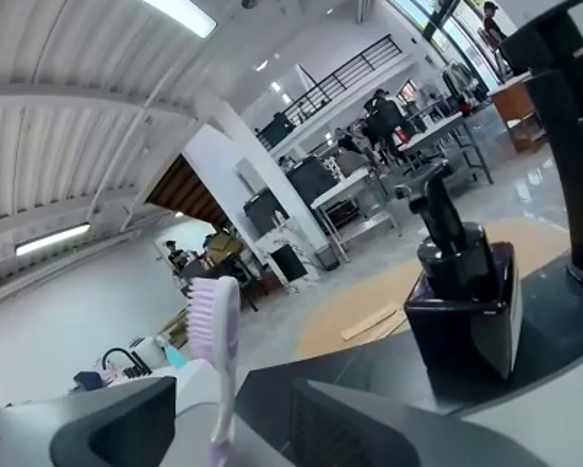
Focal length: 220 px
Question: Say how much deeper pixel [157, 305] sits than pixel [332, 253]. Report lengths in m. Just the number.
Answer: 1.24

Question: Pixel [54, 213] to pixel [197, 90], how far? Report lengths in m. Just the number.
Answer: 2.57

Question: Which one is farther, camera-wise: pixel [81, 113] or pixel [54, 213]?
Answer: pixel [54, 213]

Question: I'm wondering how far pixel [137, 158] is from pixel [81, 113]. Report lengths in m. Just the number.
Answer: 1.39

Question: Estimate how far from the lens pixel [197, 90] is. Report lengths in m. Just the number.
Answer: 2.62

